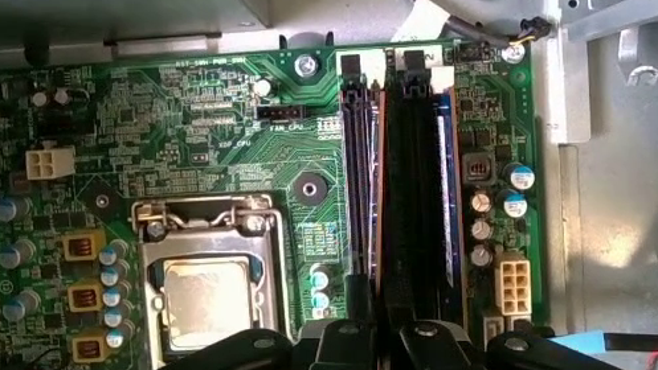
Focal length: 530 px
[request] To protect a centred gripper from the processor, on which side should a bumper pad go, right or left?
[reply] left
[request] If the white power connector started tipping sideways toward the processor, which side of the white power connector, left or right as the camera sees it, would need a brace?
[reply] left
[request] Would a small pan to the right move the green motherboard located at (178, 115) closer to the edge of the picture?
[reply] yes
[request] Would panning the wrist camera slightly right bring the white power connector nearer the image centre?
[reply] yes
